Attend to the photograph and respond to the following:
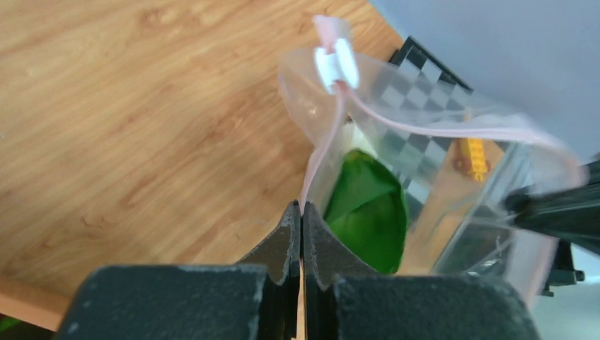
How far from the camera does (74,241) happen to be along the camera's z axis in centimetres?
32.9

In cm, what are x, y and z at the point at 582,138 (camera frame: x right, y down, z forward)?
(51.2, -6.4, 55.8)

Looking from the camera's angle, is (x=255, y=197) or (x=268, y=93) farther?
(x=268, y=93)

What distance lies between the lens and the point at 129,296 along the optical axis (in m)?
0.032

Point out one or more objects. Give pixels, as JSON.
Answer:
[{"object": "pink zipper", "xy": [456, 132]}]

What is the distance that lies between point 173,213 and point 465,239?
0.434 m

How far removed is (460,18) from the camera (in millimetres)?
562

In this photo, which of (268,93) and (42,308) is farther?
(268,93)

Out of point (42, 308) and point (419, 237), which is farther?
point (419, 237)

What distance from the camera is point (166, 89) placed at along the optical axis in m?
0.409

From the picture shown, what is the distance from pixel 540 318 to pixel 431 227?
0.265 metres

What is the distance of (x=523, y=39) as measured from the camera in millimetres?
520

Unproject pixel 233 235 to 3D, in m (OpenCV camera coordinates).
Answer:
(-0.092, 0.079, 0.387)

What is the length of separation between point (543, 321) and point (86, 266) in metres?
0.687

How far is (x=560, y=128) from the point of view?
22.49 inches

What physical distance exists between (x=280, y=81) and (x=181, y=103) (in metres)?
0.148

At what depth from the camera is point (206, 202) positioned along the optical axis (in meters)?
0.387

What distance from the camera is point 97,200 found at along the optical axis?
0.347 meters
